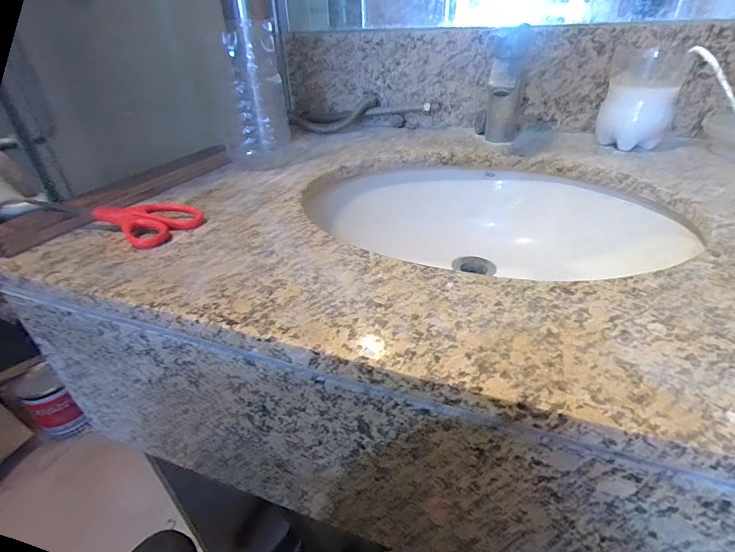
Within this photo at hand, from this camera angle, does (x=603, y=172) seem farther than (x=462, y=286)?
Yes

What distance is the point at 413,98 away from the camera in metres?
0.729

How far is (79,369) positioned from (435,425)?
0.391 meters

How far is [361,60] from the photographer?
0.727 metres

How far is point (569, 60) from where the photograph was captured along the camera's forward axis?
2.022ft

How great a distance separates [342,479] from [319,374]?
0.132 m

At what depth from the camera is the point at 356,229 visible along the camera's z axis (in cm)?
58.8

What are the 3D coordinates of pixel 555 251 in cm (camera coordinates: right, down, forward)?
(27.0, -3.6, 57.1)

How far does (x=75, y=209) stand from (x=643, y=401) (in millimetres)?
525

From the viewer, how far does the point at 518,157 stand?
58.6 centimetres

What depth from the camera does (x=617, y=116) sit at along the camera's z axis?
0.571m

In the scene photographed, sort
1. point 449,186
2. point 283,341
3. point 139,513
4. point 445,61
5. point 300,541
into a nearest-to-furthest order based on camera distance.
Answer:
point 283,341 < point 449,186 < point 445,61 < point 300,541 < point 139,513

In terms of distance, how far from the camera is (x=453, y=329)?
10.84 inches

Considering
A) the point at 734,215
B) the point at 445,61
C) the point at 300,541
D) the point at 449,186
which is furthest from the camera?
the point at 300,541

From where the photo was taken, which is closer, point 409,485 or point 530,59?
point 409,485

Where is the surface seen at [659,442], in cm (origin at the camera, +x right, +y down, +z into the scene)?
(15.0, 8.6, 20.4)

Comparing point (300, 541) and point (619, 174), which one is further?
point (300, 541)

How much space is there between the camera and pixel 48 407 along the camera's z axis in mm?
1216

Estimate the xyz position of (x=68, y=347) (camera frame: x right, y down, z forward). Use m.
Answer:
(-0.299, 0.071, 0.397)

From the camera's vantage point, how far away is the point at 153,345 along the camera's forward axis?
343 mm

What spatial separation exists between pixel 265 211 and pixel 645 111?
1.765 feet

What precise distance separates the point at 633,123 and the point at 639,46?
12.2cm

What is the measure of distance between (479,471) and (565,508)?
58mm
